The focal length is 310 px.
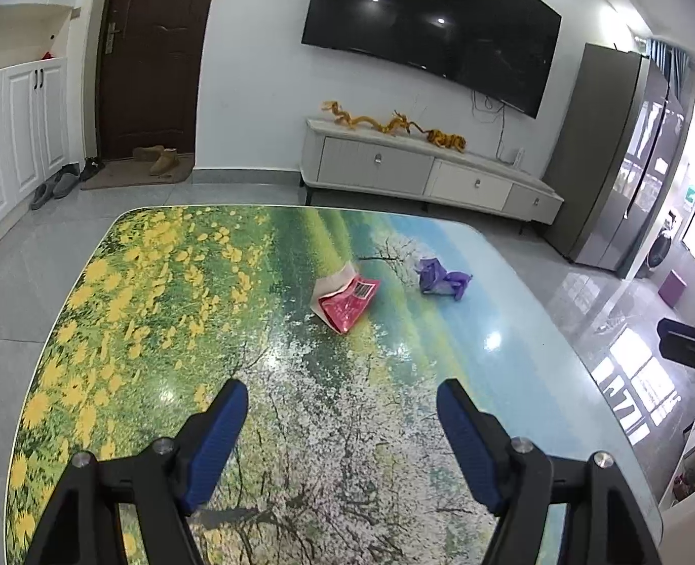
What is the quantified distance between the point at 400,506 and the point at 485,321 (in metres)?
0.231

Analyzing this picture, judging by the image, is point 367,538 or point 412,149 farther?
point 412,149

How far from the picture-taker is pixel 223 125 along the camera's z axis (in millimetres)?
1418

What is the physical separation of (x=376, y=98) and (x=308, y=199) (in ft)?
2.284

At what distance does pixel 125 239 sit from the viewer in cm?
31.5

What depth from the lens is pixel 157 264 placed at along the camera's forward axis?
29.1cm

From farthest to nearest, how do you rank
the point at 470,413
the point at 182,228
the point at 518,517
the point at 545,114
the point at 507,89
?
the point at 545,114 > the point at 507,89 > the point at 182,228 > the point at 470,413 > the point at 518,517

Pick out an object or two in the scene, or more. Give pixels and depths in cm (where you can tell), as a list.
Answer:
- table [144, 312]: 23.8 cm
- crumpled purple wrapper [441, 278]: 32.6 cm
- fridge [615, 161]
- flattened red packet [347, 299]: 27.0 cm
- low TV cabinet [424, 164]: 151.4 cm

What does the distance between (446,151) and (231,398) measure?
1.749 m

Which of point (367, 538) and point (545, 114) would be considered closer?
point (367, 538)

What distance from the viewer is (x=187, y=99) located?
1.692 m

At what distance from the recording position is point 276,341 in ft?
0.818

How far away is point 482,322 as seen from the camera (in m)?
0.324

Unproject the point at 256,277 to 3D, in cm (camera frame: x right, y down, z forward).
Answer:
(-9.3, -0.5, 30.7)

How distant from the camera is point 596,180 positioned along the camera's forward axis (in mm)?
1561

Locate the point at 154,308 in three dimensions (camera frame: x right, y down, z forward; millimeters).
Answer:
(-177, 22, 245)

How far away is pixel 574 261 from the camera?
1840 mm

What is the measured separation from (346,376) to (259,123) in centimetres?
160.5
